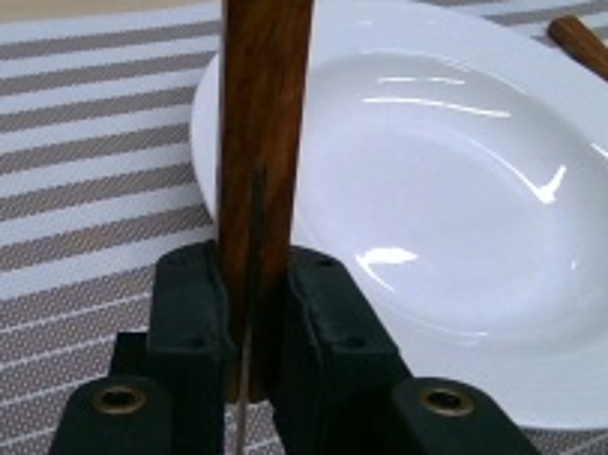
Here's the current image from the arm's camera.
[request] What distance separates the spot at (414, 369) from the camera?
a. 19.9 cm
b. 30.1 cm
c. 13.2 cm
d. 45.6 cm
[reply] a.
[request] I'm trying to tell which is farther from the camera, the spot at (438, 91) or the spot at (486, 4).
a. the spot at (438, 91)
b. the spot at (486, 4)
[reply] b.
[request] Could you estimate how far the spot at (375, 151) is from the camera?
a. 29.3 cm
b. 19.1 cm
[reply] a.
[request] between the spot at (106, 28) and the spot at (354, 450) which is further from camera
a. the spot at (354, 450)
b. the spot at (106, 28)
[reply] b.
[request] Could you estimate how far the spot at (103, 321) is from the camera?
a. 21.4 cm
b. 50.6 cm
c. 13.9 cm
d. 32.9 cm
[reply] a.
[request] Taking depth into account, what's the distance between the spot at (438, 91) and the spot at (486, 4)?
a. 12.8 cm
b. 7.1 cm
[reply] a.
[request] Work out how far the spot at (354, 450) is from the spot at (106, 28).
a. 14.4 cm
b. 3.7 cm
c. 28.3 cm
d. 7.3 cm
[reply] c.
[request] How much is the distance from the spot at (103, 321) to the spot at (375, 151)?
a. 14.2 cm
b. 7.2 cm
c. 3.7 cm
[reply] a.
